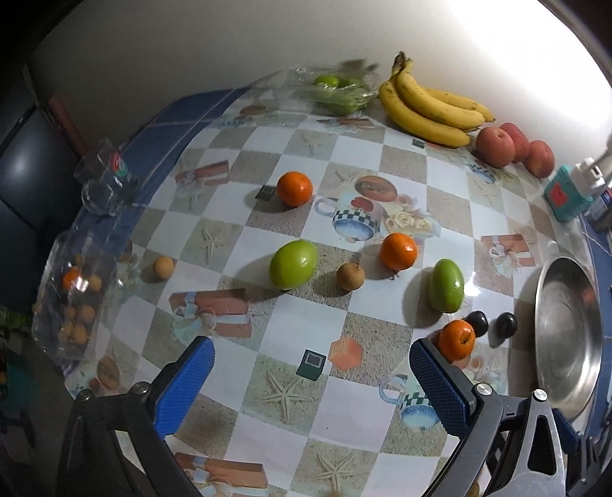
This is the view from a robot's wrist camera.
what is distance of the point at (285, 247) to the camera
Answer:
around 20.3 centimeters
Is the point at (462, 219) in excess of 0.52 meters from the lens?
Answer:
no
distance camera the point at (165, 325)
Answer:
around 21.3 centimeters
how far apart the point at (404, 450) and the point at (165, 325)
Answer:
around 26.9 centimeters
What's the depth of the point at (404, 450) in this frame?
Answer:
around 15.3 centimeters
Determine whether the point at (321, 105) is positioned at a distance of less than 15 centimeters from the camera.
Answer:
no
